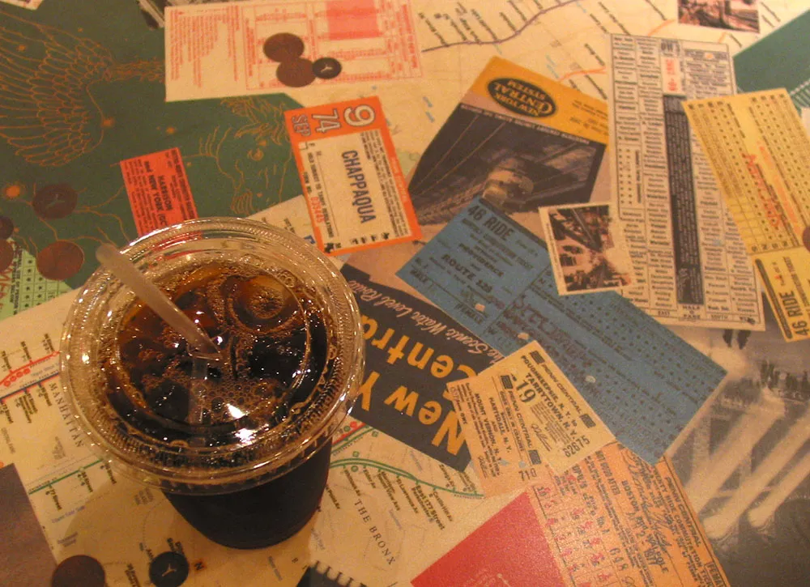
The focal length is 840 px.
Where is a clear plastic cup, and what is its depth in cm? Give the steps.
Position in the image: (233, 400)
Edge pixels: (189, 220), (257, 546)
Apparent span = sqrt((257 - 189)**2 + (546 - 220)**2) = 333 px
True span ~ 11.4 cm
Depth = focal length * true span / apparent span = 840 * 11.4 / 333 = 28.8 cm
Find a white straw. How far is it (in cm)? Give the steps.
Position in the image: (155, 299)
Edge pixels: (99, 248), (217, 356)
Apparent span = sqrt((217 - 99)**2 + (356 - 248)**2) = 160 px
True span ~ 5.0 cm
Depth = focal length * true span / apparent span = 840 * 5.0 / 160 = 26.2 cm
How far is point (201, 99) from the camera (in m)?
0.413
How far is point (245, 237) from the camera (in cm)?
31.1
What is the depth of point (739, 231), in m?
0.408
